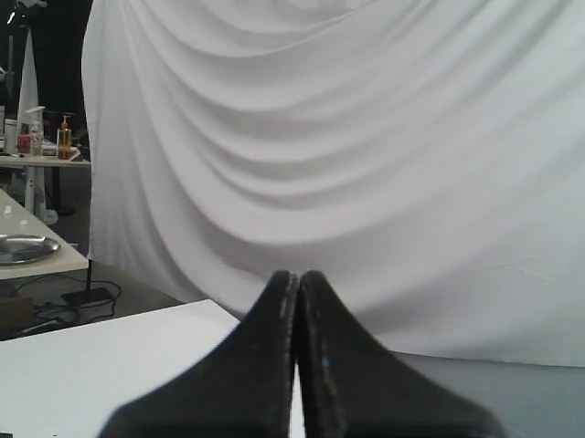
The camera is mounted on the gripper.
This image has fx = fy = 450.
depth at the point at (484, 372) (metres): 1.08
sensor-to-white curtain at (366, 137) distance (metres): 1.28
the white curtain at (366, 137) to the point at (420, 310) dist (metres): 0.50
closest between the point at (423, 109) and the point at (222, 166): point at (423, 109)
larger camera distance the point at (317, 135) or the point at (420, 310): point at (317, 135)
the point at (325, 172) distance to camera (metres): 1.38
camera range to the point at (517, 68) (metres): 1.02
